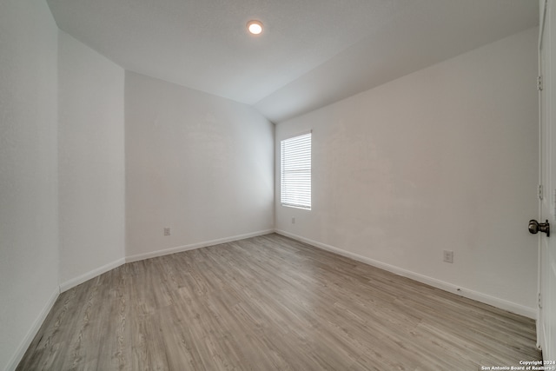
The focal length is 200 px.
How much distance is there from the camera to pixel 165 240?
3.18 metres

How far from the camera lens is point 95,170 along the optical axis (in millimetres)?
2434

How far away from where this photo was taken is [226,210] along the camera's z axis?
3828 mm

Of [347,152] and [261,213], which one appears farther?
[261,213]

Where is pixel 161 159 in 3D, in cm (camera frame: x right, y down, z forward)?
(-185, -41, 314)

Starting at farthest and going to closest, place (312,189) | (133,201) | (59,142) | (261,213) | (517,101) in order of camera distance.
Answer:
1. (261,213)
2. (312,189)
3. (133,201)
4. (59,142)
5. (517,101)

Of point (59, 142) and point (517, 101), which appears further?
point (59, 142)

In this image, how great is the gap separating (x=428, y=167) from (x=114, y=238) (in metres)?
4.02

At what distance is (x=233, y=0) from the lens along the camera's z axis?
1.73 metres

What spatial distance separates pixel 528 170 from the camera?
5.43ft

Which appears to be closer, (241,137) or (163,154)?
(163,154)

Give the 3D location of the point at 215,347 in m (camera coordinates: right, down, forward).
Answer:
(-0.44, 1.14, 1.40)

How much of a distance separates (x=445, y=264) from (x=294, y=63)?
2.93m

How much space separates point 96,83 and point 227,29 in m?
1.79

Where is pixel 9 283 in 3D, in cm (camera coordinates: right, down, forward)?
(-170, 62, 126)

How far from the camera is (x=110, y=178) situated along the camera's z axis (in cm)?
262

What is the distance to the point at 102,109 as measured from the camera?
2.52 metres

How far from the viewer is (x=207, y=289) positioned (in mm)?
2156

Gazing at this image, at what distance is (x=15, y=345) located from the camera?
1279mm

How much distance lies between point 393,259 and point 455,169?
1243 mm

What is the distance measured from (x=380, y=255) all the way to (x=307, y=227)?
1378mm

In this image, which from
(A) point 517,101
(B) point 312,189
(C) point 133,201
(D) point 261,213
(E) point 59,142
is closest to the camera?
(A) point 517,101

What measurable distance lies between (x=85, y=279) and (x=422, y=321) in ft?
11.5
